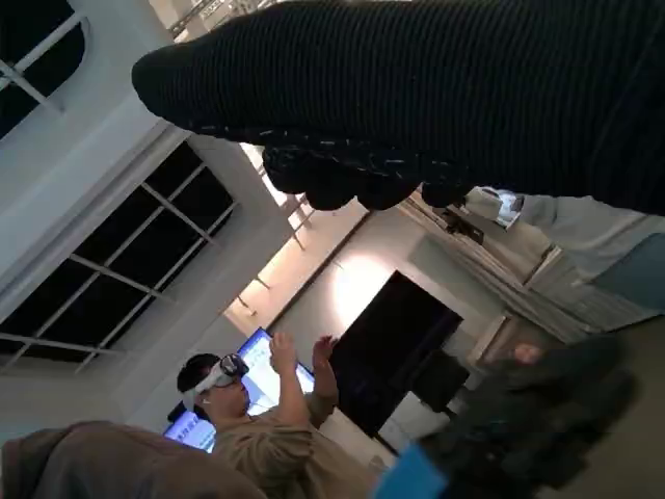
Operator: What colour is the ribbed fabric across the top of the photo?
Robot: The ribbed fabric is black.
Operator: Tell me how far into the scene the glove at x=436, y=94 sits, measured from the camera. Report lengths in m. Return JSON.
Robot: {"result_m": 0.061}
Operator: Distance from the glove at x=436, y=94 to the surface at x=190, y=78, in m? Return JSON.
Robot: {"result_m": 0.045}
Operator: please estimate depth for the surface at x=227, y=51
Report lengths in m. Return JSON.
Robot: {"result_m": 0.073}
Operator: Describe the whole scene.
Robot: The view is tilted and shows an indoor room with pale walls, dark windows with grid bars and a large dark screen. A person in a headset holds up both hands in front of a lit screen. Black ribbed fabric fills much of the top, and a blurry dark shape is at the lower right.
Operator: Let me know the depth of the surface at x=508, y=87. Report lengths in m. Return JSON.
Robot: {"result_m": 0.057}
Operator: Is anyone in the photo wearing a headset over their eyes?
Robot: Yes, a person near the bottom left is wearing a headset over their eyes.
